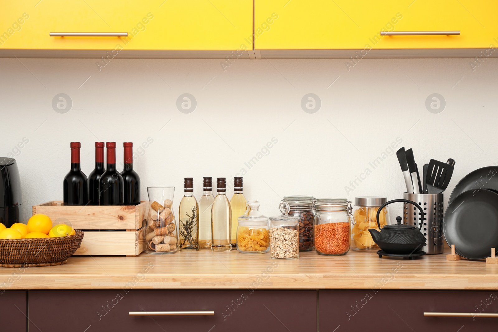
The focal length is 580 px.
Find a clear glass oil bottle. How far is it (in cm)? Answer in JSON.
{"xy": [221, 218], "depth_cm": 180.9}
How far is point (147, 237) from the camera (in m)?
1.77
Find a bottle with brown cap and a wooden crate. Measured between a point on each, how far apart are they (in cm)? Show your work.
Bottle with brown cap: at (189, 218), depth ≈ 183.1 cm
Wooden crate: at (102, 222), depth ≈ 171.3 cm
Offset across the image ≈ 24.1 cm
Depth offset = 183.1 − 171.3 = 11.8 cm
Distance = √(offset across the image² + depth offset²) = √(24.1² + 11.8²) = 26.8 cm
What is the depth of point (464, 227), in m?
1.71
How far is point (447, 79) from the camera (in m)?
1.93
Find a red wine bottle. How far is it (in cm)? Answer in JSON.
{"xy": [76, 180], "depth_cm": 177.2}
